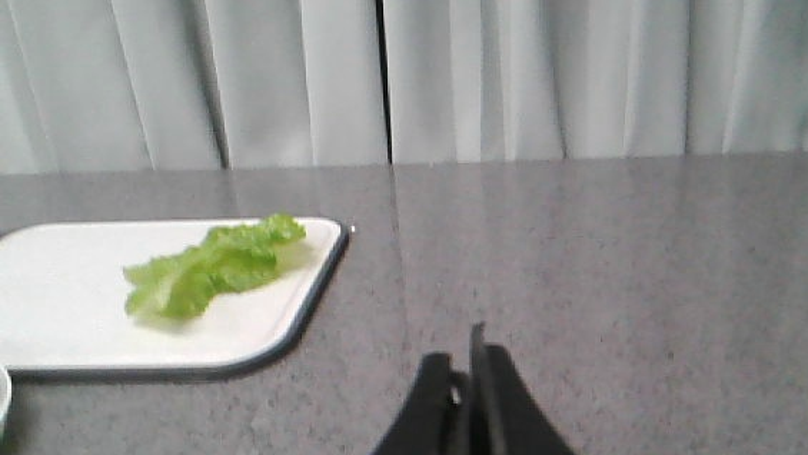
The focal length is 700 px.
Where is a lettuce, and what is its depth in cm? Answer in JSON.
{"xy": [233, 259], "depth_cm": 52.1}
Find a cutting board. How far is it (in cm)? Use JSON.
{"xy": [65, 324], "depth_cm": 47.7}
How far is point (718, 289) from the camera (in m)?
0.493
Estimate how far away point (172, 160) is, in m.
0.827
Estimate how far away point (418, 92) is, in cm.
79.0
